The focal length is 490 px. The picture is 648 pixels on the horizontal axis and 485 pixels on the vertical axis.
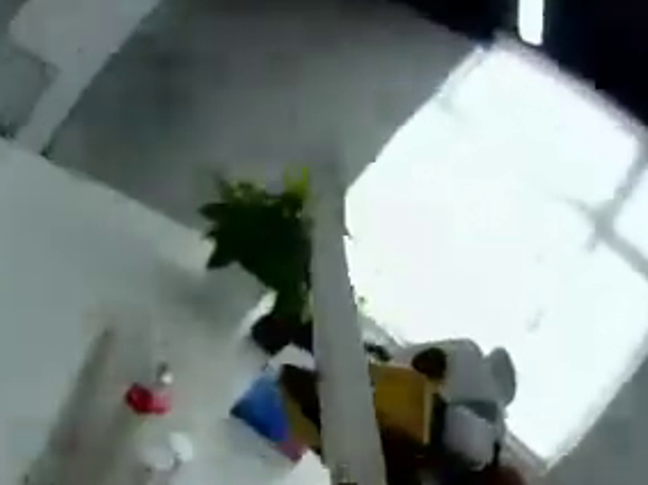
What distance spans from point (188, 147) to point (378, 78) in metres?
1.205

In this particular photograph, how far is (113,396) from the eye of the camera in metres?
0.283

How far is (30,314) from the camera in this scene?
0.514 m

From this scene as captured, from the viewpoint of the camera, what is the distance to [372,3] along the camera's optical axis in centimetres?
282.9

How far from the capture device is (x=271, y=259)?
1020mm

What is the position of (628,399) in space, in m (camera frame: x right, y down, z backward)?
(1.420, 0.681, -1.848)

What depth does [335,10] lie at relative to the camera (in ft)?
9.451

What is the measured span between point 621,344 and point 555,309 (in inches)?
14.99

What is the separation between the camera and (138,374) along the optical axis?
0.977ft

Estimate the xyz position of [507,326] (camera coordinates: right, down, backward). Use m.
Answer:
(0.876, 0.383, -2.178)

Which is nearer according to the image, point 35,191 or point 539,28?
point 35,191

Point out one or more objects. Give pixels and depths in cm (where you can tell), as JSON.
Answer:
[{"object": "clear tube", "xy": [78, 412]}, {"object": "red-capped bottle", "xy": [133, 444]}, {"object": "thin pale tube", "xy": [349, 378], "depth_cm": 9.4}, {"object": "green plant", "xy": [269, 241], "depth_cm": 103.9}]

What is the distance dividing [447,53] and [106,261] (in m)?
2.373

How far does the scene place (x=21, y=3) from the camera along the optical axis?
6.524 ft

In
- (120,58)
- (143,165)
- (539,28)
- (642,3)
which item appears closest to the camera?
(642,3)

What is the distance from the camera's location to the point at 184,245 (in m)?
1.434

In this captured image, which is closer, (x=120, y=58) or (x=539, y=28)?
(x=539, y=28)

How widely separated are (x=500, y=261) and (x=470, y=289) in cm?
20.3
